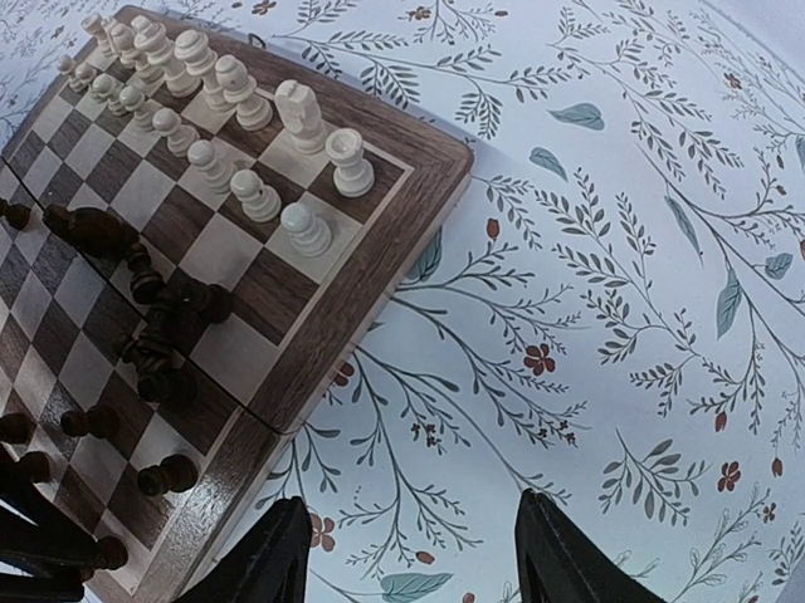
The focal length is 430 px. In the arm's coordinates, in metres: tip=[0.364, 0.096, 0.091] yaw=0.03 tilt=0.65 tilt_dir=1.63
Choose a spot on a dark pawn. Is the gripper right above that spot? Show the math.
Dark pawn: pixel (174, 474)
Spot straight below the gripper: (415, 460)
Gap right in the picture ≈ -0.092 m
Gap up in the picture ≈ -0.003 m
Picture right, in the arm's axes = (cos(yaw), sin(yaw)) = (cos(0.03), sin(0.03)) = (1.000, 0.030)
Picture up, in the arm's axes = (-sin(yaw), cos(yaw)) = (-0.030, 1.000)
Move = gap right × picture right + gap up × picture up = -0.092 × (1.000, 0.030) + (-0.003) × (-0.030, 1.000) = (-0.092, -0.006) m
New position = tip + move = (0.364, 0.096) + (-0.092, -0.006) = (0.272, 0.090) m
Distance to move = √((-0.092)² + (-0.006)²) = 0.092 m
Lined up (within 0.02 m)? 0.092 ≥ 0.02, so no
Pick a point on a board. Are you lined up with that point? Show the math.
Board: pixel (264, 364)
Spot straight below the gripper: (415, 460)
Gap right in the picture ≈ -0.057 m
Gap up in the picture ≈ 0.042 m
Picture right, in the arm's axes = (cos(yaw), sin(yaw)) = (cos(0.03), sin(0.03)) = (1.000, 0.030)
Picture up, in the arm's axes = (-sin(yaw), cos(yaw)) = (-0.030, 1.000)
Move = gap right × picture right + gap up × picture up = -0.057 × (1.000, 0.030) + 0.042 × (-0.030, 1.000) = (-0.058, 0.040) m
New position = tip + move = (0.364, 0.096) + (-0.058, 0.040) = (0.306, 0.136) m
Distance to move = √((-0.058)² + 0.040²) = 0.070 m
Lined up (within 0.02 m)? 0.070 ≥ 0.02, so no
